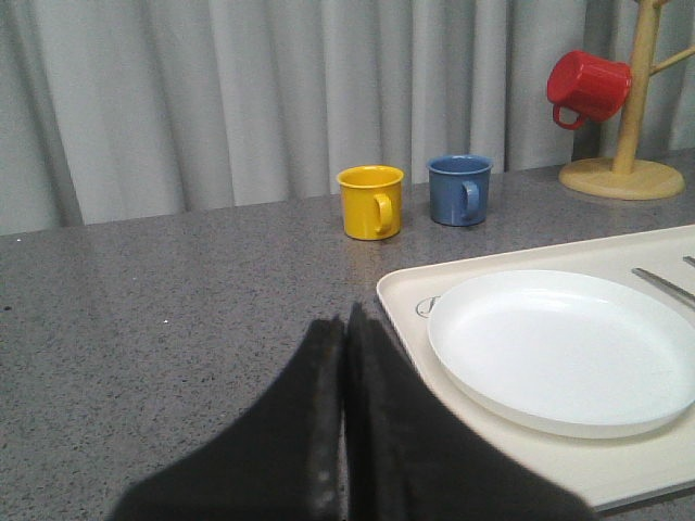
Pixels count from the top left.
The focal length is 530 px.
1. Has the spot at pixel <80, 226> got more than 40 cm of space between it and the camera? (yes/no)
Yes.
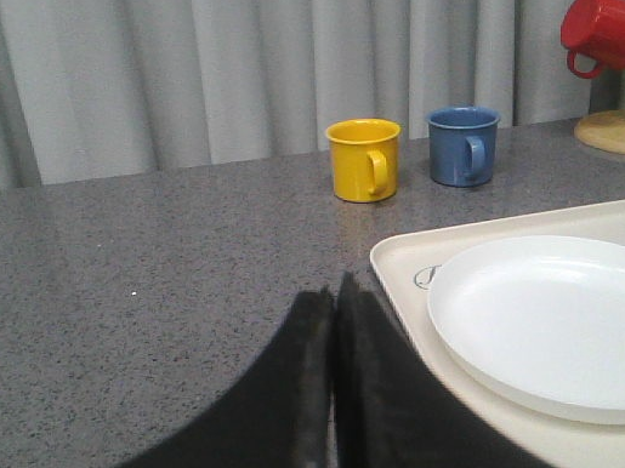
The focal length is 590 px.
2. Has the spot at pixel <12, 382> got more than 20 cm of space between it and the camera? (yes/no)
Yes.
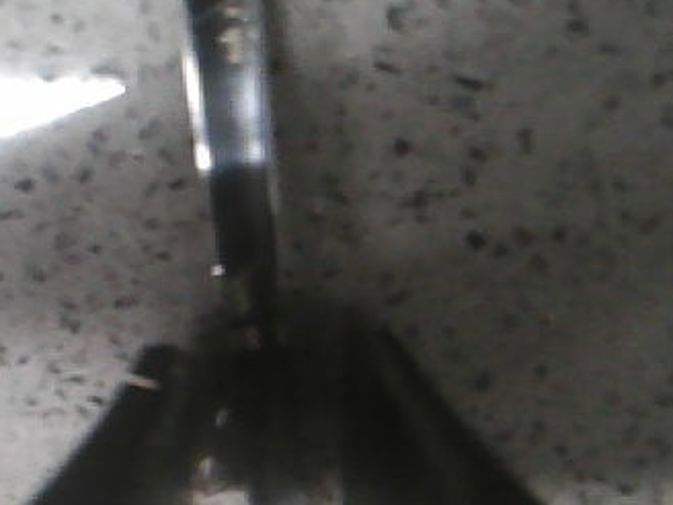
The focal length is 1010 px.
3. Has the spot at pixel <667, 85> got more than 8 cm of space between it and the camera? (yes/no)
Yes.
